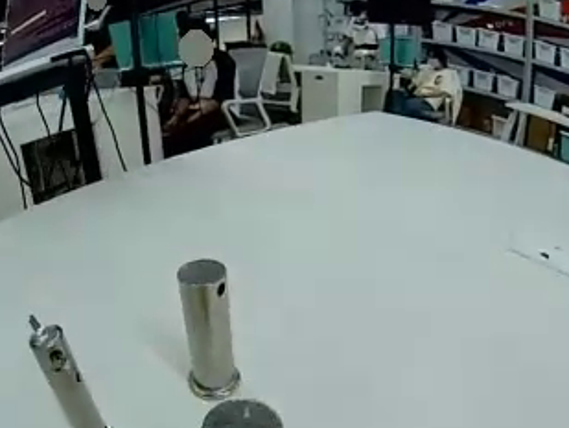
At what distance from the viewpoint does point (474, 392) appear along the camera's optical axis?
170 mm

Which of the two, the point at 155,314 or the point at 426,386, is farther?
the point at 155,314

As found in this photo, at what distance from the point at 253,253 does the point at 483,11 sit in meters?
5.330

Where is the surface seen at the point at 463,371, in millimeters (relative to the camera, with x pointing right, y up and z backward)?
(100, -79, -184)

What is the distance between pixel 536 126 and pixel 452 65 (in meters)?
1.373

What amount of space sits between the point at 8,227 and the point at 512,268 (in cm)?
48.9

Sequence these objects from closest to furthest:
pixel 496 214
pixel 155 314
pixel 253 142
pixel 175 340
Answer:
pixel 175 340 → pixel 155 314 → pixel 496 214 → pixel 253 142

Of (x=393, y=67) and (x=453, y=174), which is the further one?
(x=393, y=67)

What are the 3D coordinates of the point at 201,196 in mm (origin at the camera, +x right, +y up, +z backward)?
(-86, 19, -403)

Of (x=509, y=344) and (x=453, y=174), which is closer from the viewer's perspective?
(x=509, y=344)

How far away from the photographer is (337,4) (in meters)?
5.247

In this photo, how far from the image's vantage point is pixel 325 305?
0.773 ft

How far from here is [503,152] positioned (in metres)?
0.717

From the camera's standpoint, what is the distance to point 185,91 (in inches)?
85.21

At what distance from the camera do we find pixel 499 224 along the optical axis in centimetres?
37.2

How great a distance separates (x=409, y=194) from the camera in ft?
1.395

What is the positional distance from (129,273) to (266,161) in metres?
0.297

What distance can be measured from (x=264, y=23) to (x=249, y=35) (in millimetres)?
360

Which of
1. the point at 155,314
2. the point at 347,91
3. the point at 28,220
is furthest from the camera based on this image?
the point at 347,91

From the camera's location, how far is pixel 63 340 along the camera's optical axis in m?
0.113

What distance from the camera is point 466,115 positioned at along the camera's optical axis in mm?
4567

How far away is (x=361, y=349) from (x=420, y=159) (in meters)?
0.443

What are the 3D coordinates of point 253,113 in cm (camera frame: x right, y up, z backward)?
(-18.4, 65.4, -247.3)
